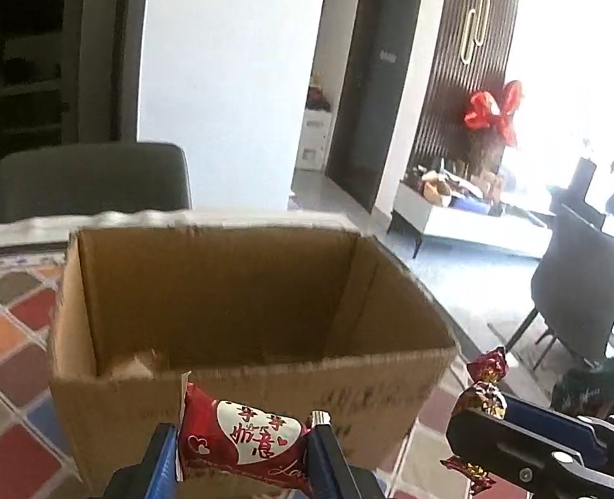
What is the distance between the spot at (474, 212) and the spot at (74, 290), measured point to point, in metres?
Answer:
2.590 metres.
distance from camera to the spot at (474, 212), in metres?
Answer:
2.469 metres.
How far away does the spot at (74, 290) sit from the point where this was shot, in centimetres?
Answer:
22.6 centimetres.
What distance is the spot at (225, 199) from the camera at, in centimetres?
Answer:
151.6 centimetres.
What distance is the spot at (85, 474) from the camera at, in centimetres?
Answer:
17.7 centimetres.
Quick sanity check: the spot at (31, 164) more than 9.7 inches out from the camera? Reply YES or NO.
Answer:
YES.
